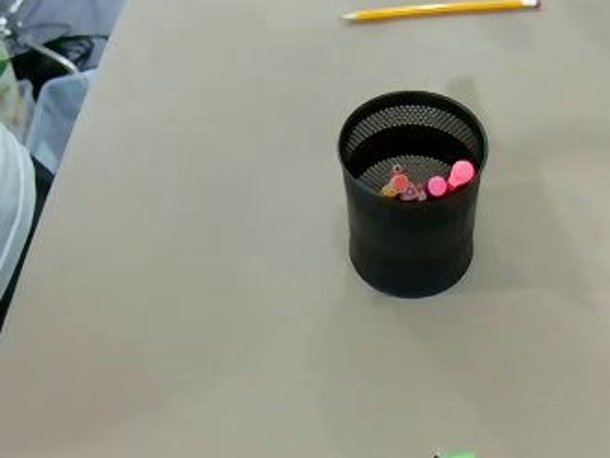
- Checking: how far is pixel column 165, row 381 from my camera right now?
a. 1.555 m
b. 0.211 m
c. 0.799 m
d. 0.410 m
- d
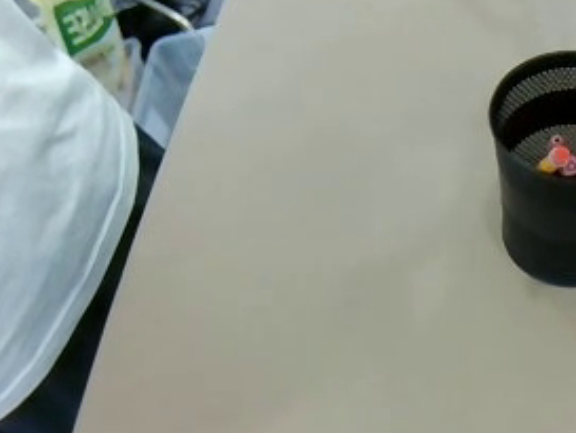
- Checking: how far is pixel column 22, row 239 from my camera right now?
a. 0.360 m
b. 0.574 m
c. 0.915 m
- b
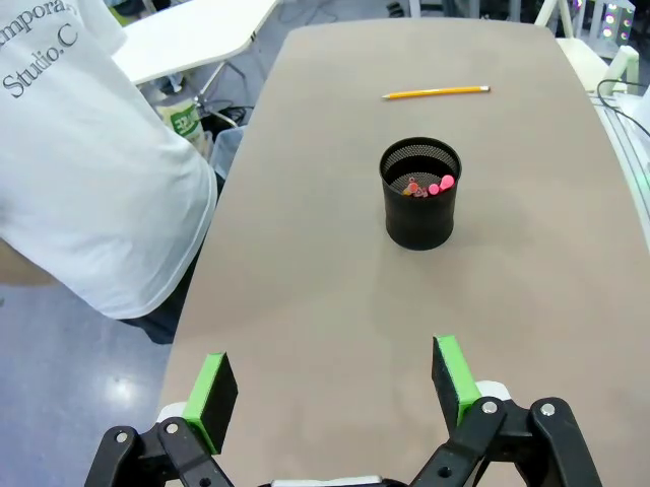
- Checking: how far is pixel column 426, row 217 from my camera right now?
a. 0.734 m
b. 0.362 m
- b
